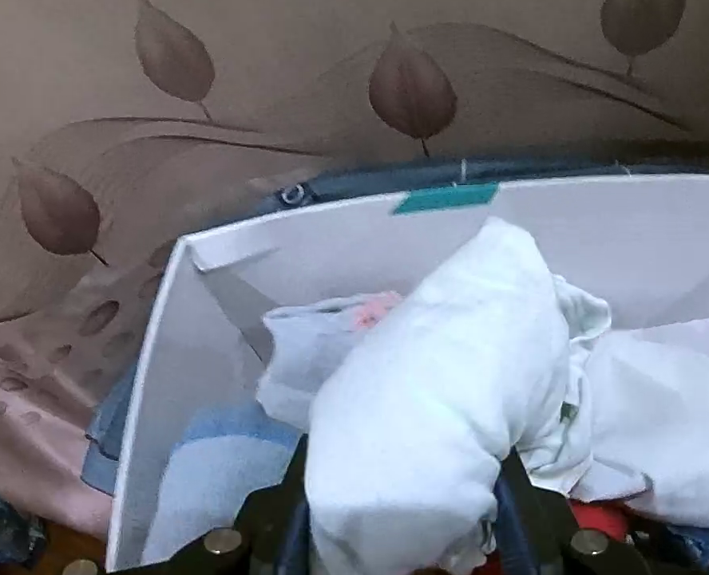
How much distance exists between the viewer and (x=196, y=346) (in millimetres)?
194

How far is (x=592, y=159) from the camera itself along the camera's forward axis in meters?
0.343

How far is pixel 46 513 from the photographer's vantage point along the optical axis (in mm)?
501

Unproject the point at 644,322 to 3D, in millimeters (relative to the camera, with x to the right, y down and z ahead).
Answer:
(163, 18, 242)

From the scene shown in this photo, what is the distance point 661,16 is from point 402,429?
29.0 cm

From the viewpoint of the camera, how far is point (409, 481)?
0.090 m

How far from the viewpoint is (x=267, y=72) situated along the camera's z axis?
30.2 centimetres

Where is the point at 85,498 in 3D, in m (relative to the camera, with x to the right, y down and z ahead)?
(-0.336, 0.248, 0.493)

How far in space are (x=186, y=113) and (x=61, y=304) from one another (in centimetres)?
20.1

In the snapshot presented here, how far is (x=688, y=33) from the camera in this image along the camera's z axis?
228 mm

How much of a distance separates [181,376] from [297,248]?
69 mm

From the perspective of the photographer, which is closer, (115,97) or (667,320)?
(667,320)

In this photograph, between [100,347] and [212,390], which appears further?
[100,347]

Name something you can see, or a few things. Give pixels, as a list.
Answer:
- bunched white garment [437,380]

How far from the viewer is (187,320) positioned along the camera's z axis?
0.190 m

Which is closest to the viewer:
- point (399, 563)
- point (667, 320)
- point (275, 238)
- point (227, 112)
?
point (399, 563)

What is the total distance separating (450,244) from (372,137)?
185 mm

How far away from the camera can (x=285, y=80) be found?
0.308m
